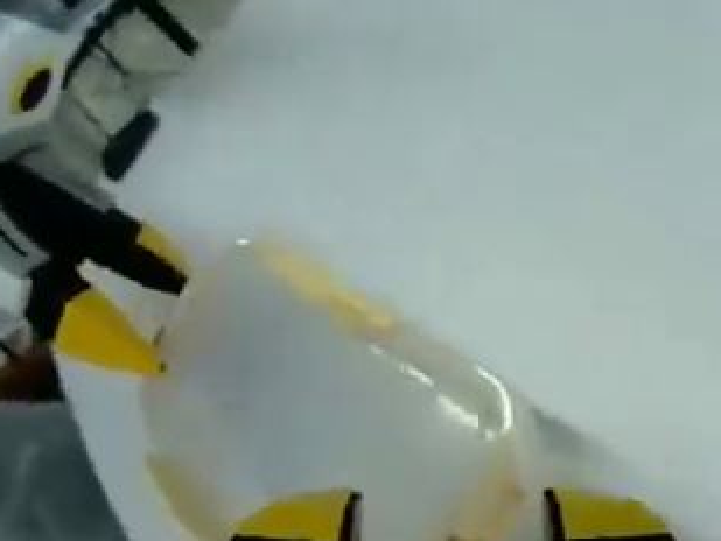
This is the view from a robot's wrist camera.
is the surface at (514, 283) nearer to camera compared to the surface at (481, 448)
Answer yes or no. No.
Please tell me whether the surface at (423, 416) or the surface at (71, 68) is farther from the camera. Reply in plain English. The surface at (71, 68) is further.
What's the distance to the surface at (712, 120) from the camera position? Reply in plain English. I'd estimate 19.7 centimetres.
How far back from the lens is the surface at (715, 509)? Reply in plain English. That's 13.3 centimetres.
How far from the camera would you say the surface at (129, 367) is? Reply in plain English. Maybe 19.2 centimetres.
